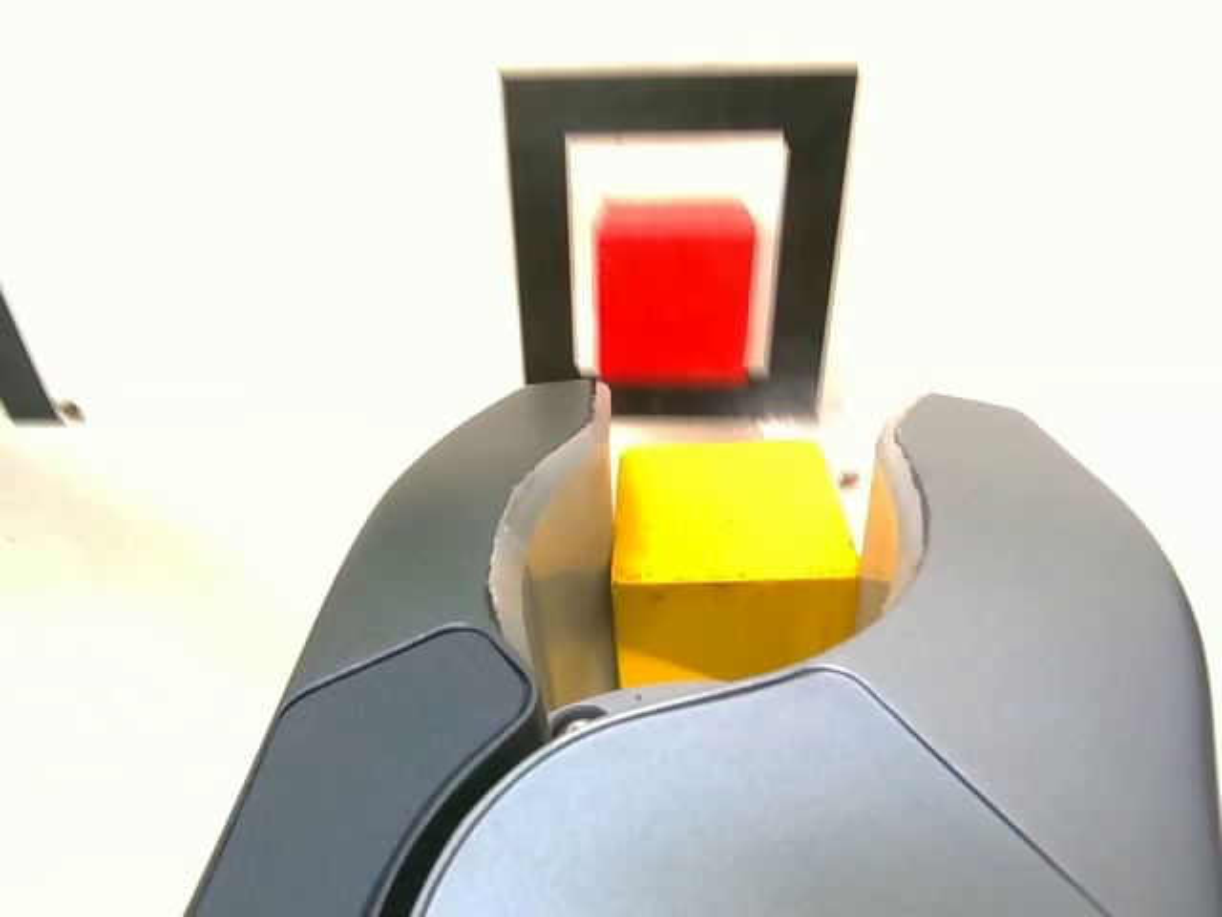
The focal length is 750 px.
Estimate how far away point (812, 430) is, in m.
0.240
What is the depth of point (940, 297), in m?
0.214
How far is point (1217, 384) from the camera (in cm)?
22.1
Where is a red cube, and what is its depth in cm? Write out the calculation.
Location: (676, 258)
Opposite edges: (596, 294), (749, 294)
Apparent size = 749 − 596 = 153 px
Actual size ≈ 4.0 cm
Depth = focal length × actual size ÷ apparent size = 750 × 4.0 ÷ 153 = 19.6 cm
